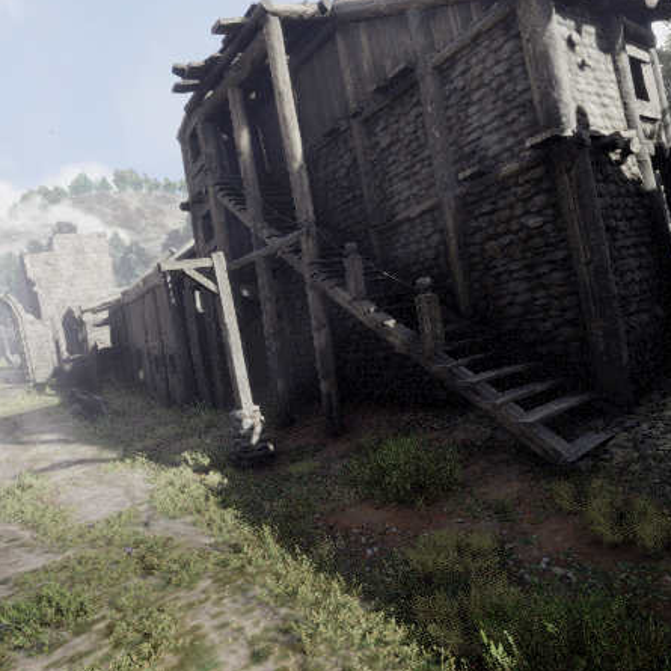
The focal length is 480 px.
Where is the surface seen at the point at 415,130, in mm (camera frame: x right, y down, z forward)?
(1751, -4737, 11747)

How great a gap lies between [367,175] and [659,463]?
910 centimetres

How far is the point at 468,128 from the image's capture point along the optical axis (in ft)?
34.8

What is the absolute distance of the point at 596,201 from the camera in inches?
358

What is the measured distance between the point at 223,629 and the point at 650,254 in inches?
406

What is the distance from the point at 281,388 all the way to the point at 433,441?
5193 mm

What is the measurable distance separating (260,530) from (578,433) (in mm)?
5580

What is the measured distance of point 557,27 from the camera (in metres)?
9.22

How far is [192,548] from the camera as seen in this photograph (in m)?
6.48

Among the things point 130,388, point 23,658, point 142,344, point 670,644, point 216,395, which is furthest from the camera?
point 130,388

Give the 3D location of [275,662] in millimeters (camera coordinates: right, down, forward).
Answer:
(-543, 2848, 4042)

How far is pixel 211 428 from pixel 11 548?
7.06 meters

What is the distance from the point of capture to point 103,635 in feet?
15.5

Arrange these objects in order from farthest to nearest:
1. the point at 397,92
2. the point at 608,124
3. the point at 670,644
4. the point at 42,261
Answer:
the point at 42,261 → the point at 397,92 → the point at 608,124 → the point at 670,644

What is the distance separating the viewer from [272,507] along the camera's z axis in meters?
7.81

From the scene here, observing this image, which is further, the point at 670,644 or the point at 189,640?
the point at 189,640

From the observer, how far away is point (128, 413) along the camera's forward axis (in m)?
18.7

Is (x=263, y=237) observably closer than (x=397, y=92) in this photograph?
No

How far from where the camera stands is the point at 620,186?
398 inches

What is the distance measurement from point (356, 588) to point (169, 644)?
196 cm

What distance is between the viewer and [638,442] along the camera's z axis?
7.76 metres

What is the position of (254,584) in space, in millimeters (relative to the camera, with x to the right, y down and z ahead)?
(-917, 2737, 5110)

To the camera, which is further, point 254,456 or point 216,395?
point 216,395
